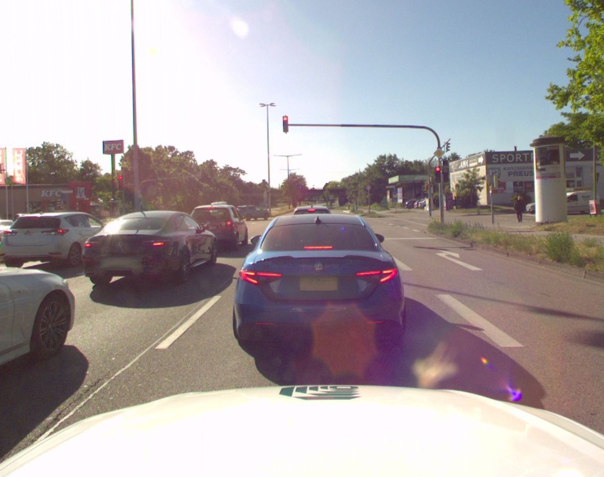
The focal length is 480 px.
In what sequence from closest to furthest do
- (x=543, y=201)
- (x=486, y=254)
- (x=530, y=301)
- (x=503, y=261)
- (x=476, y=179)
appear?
(x=530, y=301) → (x=503, y=261) → (x=486, y=254) → (x=543, y=201) → (x=476, y=179)

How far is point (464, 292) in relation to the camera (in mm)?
8235

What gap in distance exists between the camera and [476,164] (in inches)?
2260

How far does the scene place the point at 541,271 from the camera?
1064cm

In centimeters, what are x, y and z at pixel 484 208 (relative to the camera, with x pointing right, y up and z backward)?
(1992, 336, -5173)

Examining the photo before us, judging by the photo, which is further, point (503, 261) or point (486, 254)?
point (486, 254)

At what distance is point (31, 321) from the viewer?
15.5ft

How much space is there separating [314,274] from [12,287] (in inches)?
108

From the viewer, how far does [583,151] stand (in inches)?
2095

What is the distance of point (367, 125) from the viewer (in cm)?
2437

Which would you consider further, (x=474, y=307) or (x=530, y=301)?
(x=530, y=301)

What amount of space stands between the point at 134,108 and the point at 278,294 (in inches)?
945

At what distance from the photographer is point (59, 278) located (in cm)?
530

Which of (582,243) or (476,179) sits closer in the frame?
(582,243)

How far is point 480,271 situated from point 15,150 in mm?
57243

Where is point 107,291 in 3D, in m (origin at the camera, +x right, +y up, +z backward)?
(-3.55, -0.93, -9.03)

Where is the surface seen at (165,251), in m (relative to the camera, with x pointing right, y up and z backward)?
(-2.51, -0.21, -9.05)

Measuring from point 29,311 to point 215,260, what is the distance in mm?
8006

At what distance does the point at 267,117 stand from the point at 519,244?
5135cm

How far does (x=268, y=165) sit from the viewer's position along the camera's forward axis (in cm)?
6133

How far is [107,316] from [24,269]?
224 cm

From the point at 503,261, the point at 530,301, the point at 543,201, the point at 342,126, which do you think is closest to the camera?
the point at 530,301

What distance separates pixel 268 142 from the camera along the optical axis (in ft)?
200
